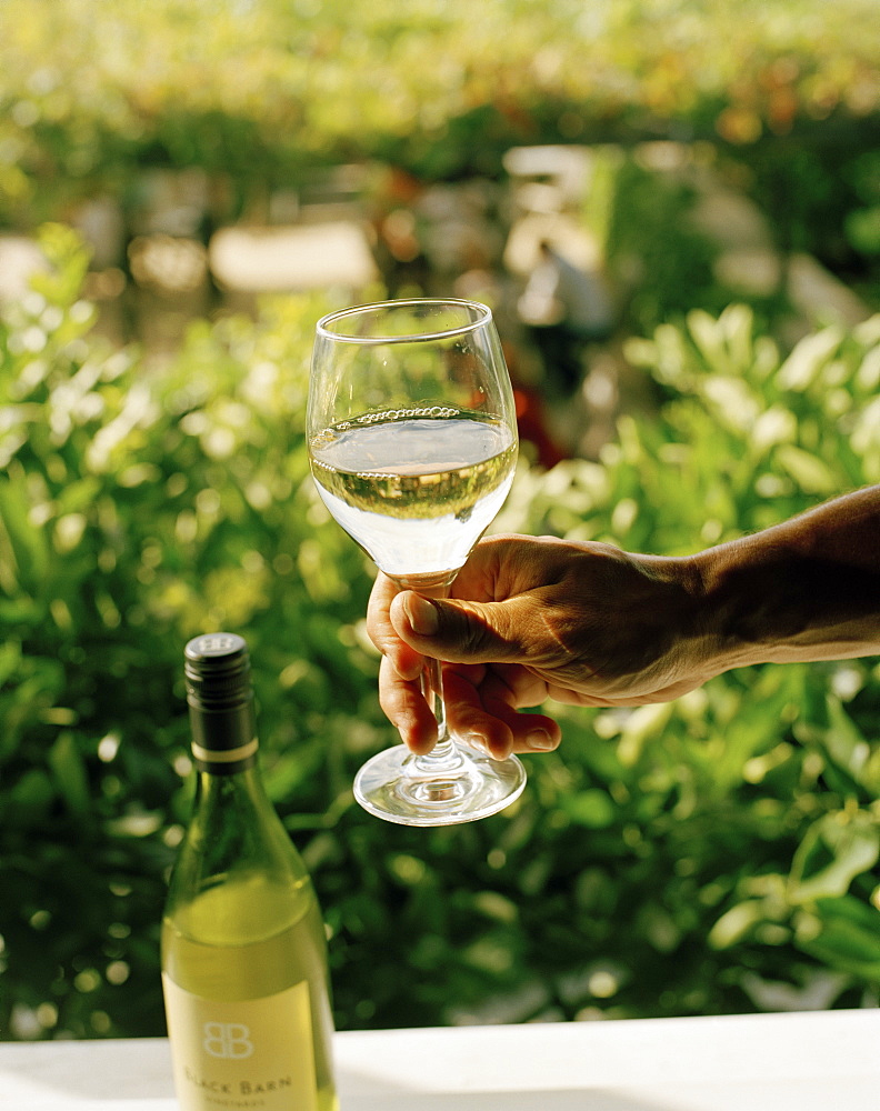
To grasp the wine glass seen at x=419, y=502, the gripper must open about 6 cm.
